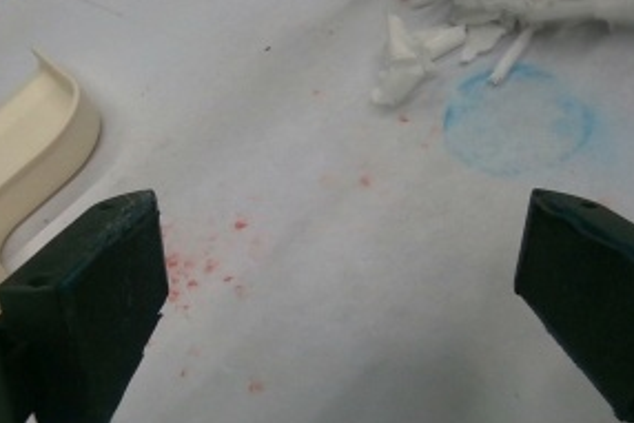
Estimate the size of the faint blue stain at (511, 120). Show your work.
Actual size ≈ 4.5 cm
Endpoints: (444, 133), (588, 107)
Size in pixels = sqrt((588 - 444)^2 + (133 - 107)^2) = 146 px
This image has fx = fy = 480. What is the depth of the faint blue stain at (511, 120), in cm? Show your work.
Distance from the camera = focal length * actual size / size in pixels = 480 * 4.5 / 146 = 14.8 cm
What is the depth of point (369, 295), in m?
0.141
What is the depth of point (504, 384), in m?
0.118
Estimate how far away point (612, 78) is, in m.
0.155
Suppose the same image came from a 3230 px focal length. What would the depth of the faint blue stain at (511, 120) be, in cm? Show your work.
Distance from the camera = focal length * actual size / size in pixels = 3230 * 4.5 / 146 = 99.6 cm
